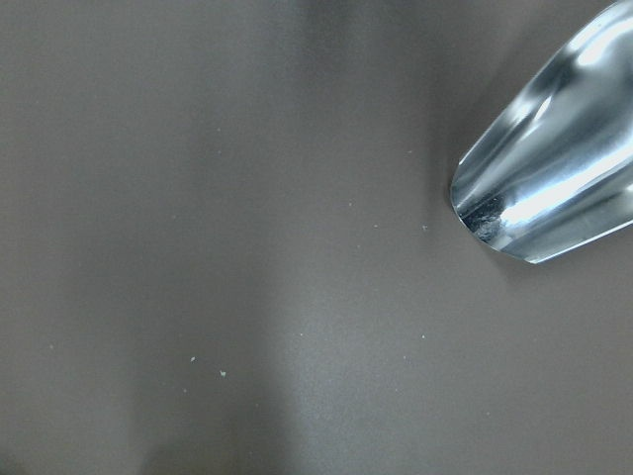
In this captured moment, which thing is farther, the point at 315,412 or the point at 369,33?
the point at 315,412

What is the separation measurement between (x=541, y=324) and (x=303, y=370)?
5.47 inches

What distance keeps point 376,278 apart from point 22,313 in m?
0.20

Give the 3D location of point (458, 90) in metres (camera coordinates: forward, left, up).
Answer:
(0.245, -0.075, 0.078)

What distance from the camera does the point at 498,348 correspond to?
0.26 meters

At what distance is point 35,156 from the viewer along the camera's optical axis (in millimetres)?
252

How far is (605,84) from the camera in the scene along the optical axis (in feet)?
0.74

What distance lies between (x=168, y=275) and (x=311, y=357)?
0.309 feet

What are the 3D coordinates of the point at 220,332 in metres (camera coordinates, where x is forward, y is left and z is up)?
(0.264, 0.056, -0.056)

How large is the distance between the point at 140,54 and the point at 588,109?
9.20 inches

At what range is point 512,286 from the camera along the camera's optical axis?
25.8 cm

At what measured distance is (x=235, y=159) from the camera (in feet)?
0.82

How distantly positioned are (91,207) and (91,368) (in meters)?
0.10

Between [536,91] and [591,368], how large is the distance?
0.527ft

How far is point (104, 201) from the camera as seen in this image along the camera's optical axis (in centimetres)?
25.4

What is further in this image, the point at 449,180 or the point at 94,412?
the point at 94,412

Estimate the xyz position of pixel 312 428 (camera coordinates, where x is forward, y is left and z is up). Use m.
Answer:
(0.271, 0.003, -0.114)

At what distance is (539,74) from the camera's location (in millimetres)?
233

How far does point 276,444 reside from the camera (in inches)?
10.72

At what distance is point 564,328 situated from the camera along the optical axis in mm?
261
